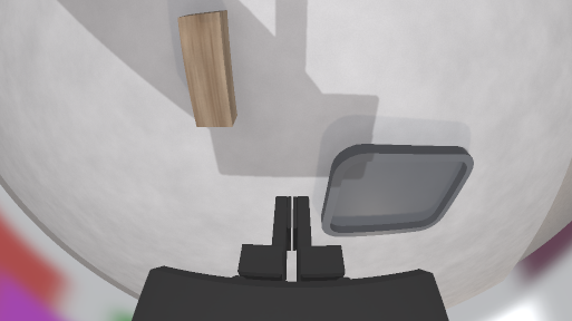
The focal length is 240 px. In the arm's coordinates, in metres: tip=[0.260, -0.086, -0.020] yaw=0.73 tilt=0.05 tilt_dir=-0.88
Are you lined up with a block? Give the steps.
Block: at (209, 68)
Going straight down, the gripper lands at: (293, 144)
Offset right in the picture ≈ -0.049 m
Offset up in the picture ≈ 0.062 m
Picture right, in the arm's axes = (cos(yaw), sin(yaw)) = (cos(0.73), sin(0.73)) = (0.745, 0.667)
Picture up, in the arm's axes = (-sin(yaw), cos(yaw)) = (-0.667, 0.745)
Move = offset right × picture right + offset up × picture up = -0.049 × (0.745, 0.667) + 0.062 × (-0.667, 0.745) = (-0.078, 0.014) m
Goal = tip + move = (0.260, -0.086) + (-0.078, 0.014) = (0.182, -0.072) m
Length of the move = √((-0.078)² + 0.014²) = 0.079 m
Lined up (within 0.02 m)? 0.079 ≥ 0.02, so no
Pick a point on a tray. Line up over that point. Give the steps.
Tray: at (391, 188)
Going straight down, the gripper lands at: (293, 144)
Offset right in the picture ≈ 0.088 m
Offset up in the picture ≈ -0.046 m
Picture right, in the arm's axes = (cos(yaw), sin(yaw)) = (cos(0.73), sin(0.73)) = (0.745, 0.667)
Picture up, in the arm's axes = (-sin(yaw), cos(yaw)) = (-0.667, 0.745)
Move = offset right × picture right + offset up × picture up = 0.088 × (0.745, 0.667) + (-0.046) × (-0.667, 0.745) = (0.096, 0.024) m
Goal = tip + move = (0.260, -0.086) + (0.096, 0.024) = (0.356, -0.062) m
Length of the move = √(0.096² + 0.024²) = 0.099 m
Lined up already (within 0.02 m)? 0.099 ≥ 0.02, so no
